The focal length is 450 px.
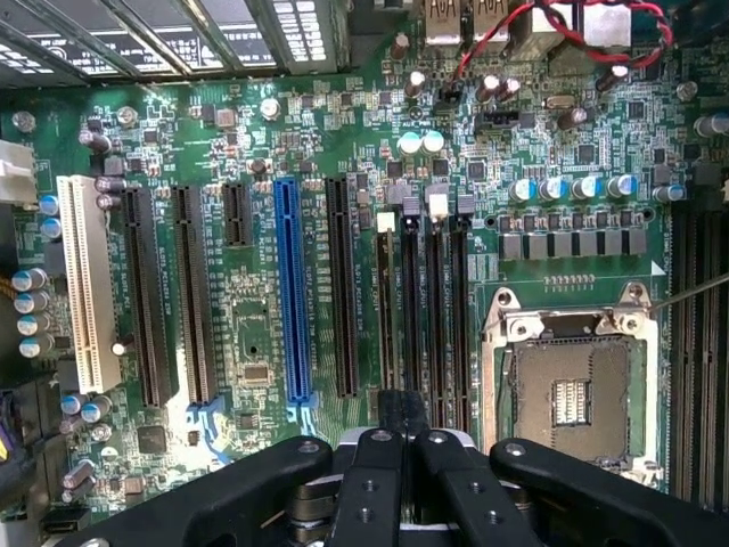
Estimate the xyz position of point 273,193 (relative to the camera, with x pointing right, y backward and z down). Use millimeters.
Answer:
(-36, -181, -35)

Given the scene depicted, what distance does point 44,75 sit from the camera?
0.172m

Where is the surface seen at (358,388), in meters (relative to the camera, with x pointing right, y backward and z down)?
(-0.002, -0.189, 0.046)

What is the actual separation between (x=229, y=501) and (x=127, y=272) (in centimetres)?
13.1

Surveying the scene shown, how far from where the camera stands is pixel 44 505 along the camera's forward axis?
0.596 feet

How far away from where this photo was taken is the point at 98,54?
15.6cm

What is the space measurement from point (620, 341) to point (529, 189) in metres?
0.077

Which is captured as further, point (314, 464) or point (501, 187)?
point (501, 187)

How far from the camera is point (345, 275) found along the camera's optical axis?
186 mm

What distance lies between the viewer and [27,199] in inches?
7.09

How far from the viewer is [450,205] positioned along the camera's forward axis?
0.605 feet

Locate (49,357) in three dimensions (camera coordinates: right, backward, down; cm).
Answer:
(-13.5, -19.0, 3.4)

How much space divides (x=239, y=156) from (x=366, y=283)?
74mm

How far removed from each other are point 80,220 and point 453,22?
0.161m

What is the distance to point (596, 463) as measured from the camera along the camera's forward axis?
0.195 meters

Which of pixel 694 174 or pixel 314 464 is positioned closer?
pixel 314 464

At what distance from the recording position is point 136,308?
0.596 ft

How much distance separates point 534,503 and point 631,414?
12.6cm

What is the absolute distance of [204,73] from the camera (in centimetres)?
17.8

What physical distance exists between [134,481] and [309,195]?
147mm

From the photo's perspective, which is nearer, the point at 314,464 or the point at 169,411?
the point at 314,464
